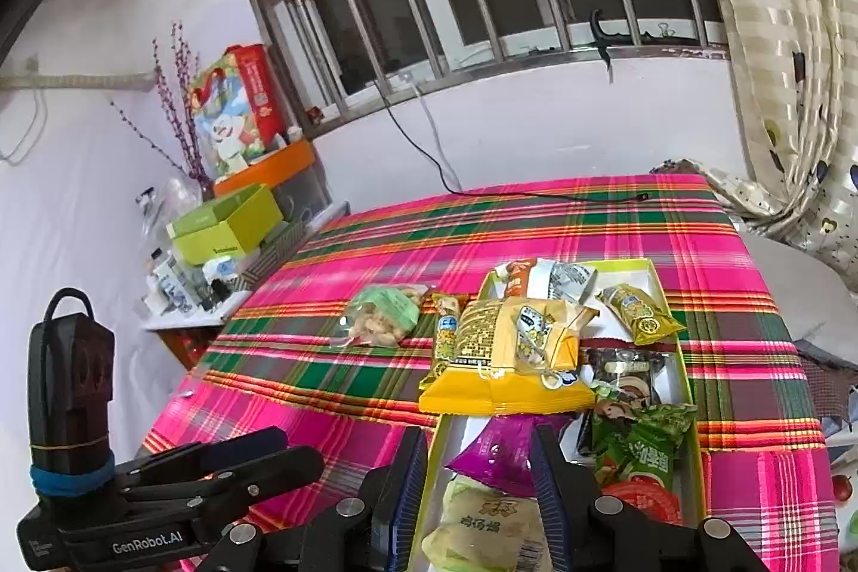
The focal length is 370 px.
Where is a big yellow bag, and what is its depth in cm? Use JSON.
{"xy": [515, 348], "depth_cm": 21.1}
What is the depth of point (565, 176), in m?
0.722
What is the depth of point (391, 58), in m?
0.654
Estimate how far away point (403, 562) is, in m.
0.072
